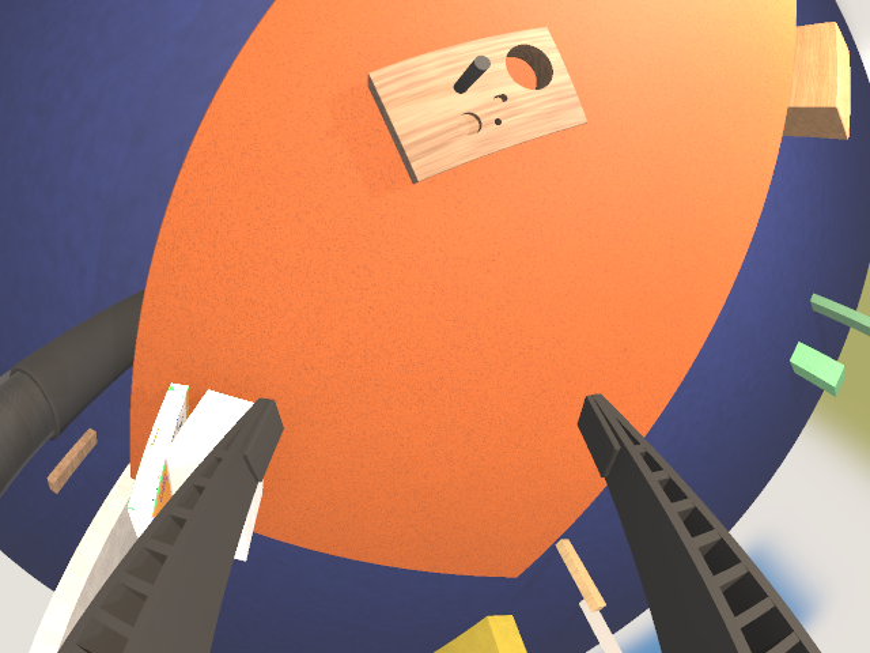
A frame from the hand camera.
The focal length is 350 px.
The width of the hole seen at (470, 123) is 1.5 cm.
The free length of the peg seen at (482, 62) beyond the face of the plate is 4.4 cm.
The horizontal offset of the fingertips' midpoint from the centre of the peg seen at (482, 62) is 14.3 cm.
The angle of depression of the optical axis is 67°.
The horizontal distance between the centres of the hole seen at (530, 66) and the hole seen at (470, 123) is 6.1 cm.
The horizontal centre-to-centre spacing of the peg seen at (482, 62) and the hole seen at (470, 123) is 2.4 cm.
